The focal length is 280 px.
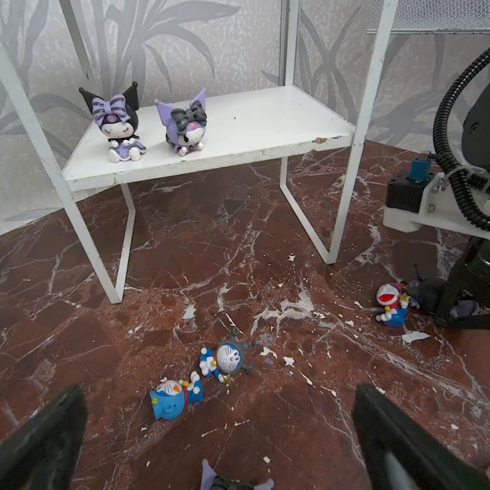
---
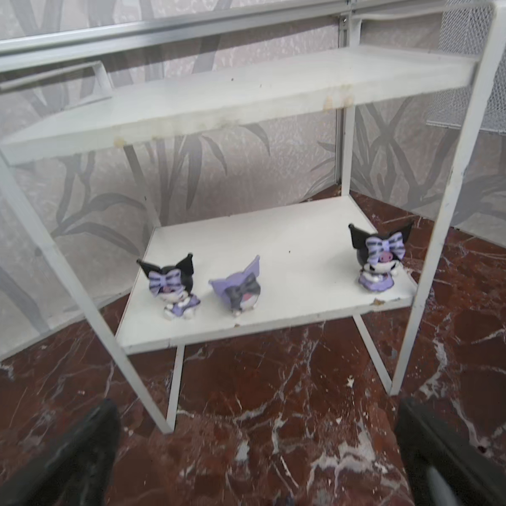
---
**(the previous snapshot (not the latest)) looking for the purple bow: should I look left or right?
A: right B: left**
B

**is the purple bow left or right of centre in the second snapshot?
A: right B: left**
A

